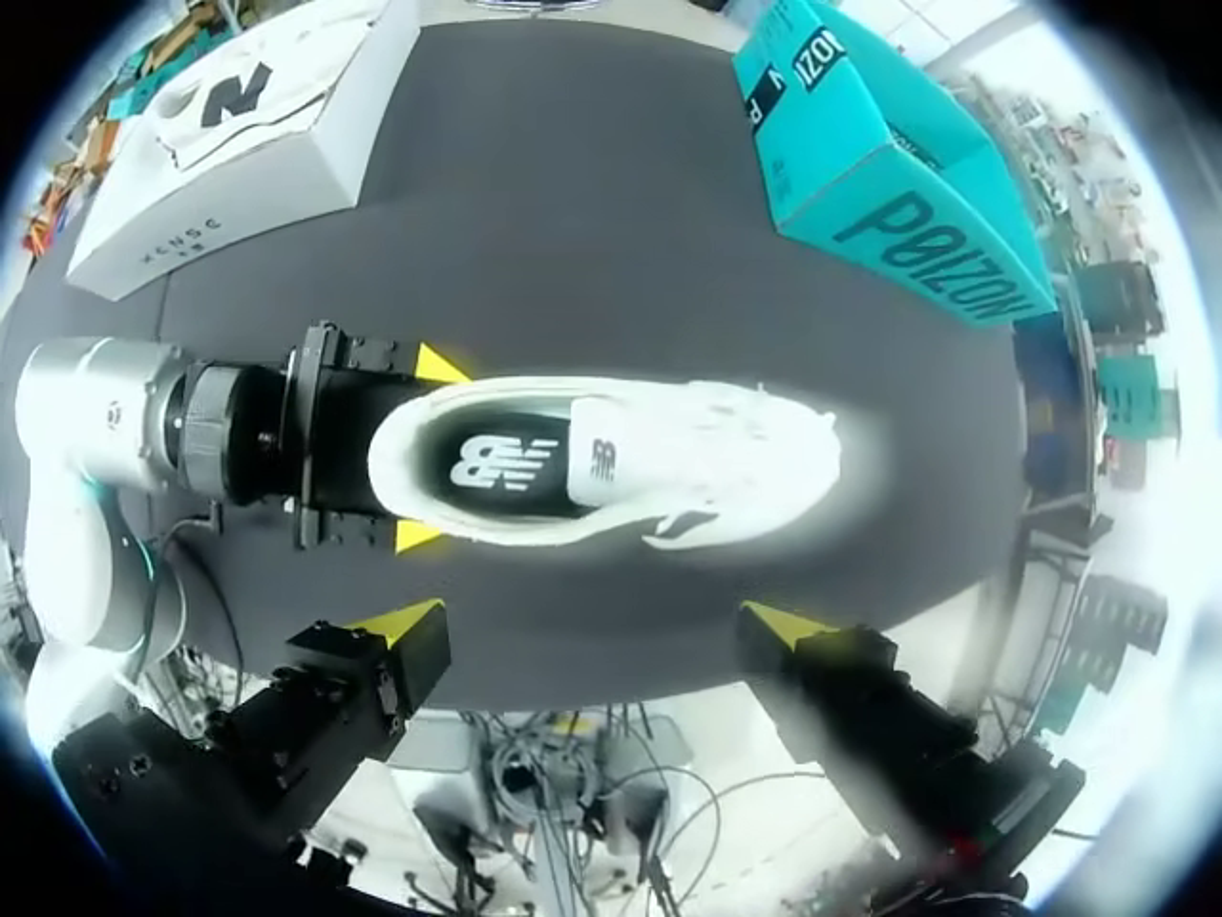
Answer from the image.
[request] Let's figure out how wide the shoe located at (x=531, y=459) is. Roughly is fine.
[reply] Around 70 millimeters.
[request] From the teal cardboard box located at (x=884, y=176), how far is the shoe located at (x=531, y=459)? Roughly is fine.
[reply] Around 318 millimeters.
